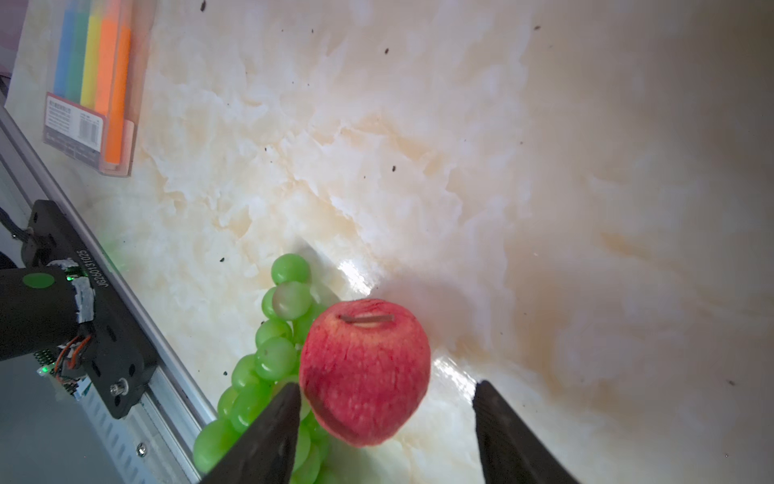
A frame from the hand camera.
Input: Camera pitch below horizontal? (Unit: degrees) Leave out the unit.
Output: 69
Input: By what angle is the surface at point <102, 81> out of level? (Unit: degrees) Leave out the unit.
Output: 8
